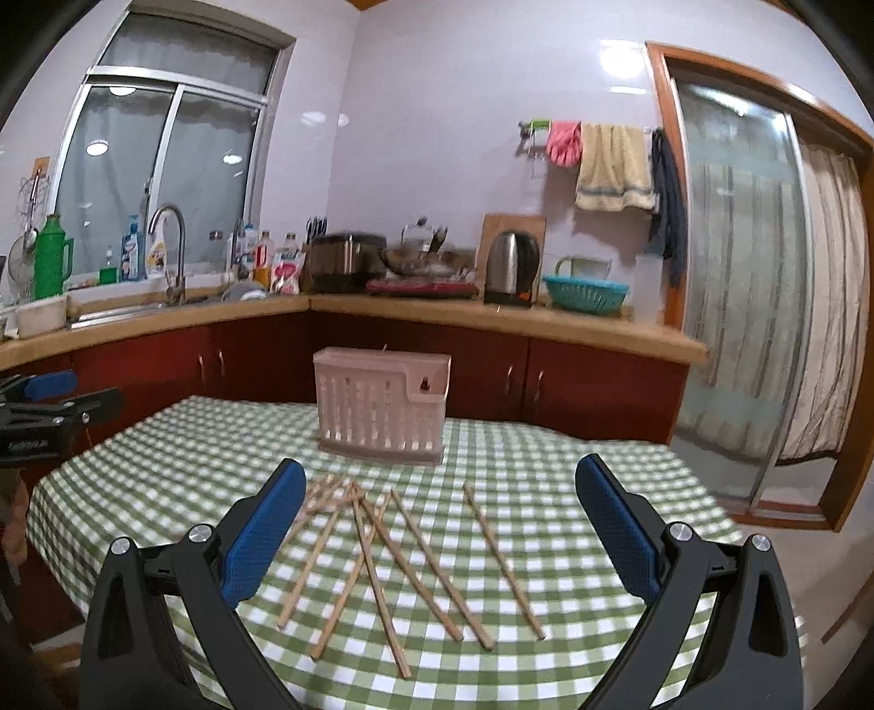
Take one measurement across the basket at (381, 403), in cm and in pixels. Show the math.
True size ≈ 15.4 cm
Edge pixels: (375, 457), (382, 351)
Size in pixels = √((382 - 375)² + (457 - 351)²) = 106 px
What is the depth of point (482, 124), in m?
1.18
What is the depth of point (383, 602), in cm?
22.8
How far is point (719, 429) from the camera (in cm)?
113.7
